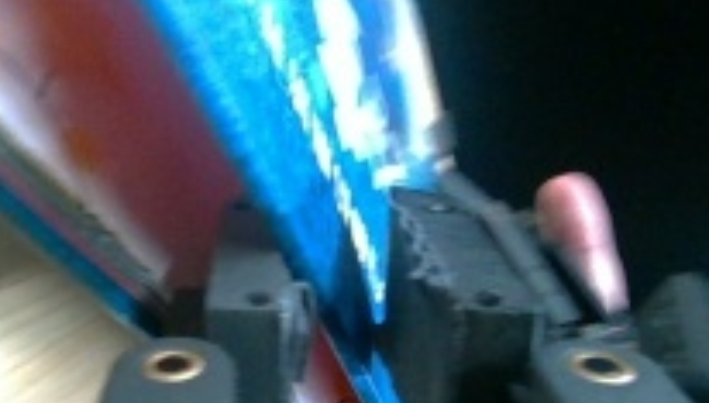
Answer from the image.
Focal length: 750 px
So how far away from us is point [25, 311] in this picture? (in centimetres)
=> approx. 11.3 centimetres
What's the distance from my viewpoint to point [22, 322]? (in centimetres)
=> approx. 11.2 centimetres
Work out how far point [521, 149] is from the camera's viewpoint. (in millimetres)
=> approx. 1188 millimetres
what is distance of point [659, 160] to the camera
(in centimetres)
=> approx. 113.9 centimetres
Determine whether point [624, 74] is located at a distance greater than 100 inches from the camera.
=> no
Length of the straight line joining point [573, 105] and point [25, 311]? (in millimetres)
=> approx. 1120 millimetres
